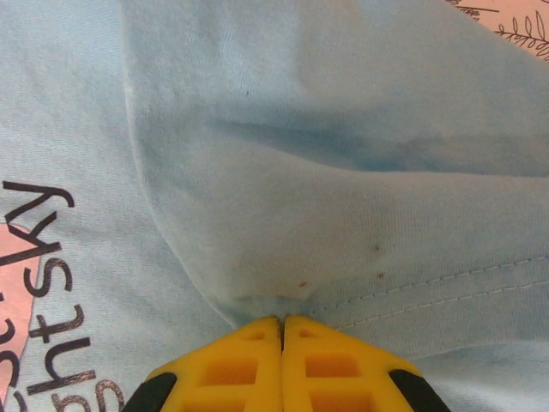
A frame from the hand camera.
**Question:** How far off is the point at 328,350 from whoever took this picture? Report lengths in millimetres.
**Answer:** 71 mm

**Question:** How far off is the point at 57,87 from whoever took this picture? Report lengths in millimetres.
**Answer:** 101 mm

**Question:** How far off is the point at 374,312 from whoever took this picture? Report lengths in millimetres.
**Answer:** 99 mm

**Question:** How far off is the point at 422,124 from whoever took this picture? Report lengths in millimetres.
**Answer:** 108 mm

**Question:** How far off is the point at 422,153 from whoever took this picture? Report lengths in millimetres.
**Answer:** 108 mm

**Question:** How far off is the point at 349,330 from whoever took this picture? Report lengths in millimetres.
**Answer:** 97 mm

